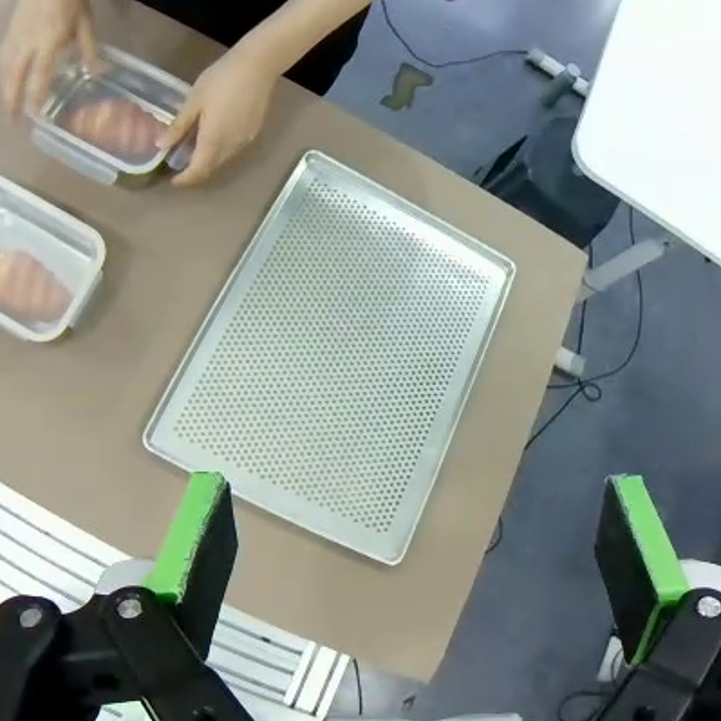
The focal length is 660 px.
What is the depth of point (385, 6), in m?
2.048
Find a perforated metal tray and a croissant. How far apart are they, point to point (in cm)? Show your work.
Perforated metal tray: pixel (320, 385), depth: about 71.8 cm
Croissant: pixel (8, 280), depth: about 58.9 cm
Offset across the image: about 33.7 cm
Depth offset = 71.8 - 58.9 = 12.9 cm
Distance = sqrt(offset across the image^2 + depth offset^2) = sqrt(33.7^2 + 12.9^2) = 36.1 cm
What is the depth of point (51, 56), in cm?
58.1
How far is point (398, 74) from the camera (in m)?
1.979
